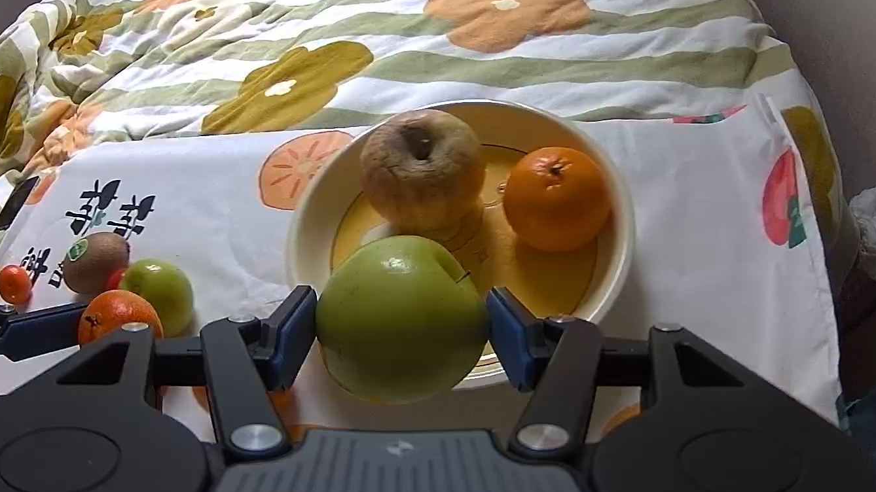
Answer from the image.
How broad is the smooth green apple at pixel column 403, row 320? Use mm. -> 43mm.
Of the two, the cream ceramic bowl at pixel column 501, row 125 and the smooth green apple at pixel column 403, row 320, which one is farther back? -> The cream ceramic bowl.
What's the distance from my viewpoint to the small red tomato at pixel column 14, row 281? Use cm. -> 33.3cm.
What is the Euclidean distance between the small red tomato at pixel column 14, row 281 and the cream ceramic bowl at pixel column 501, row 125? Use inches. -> 17.1in.
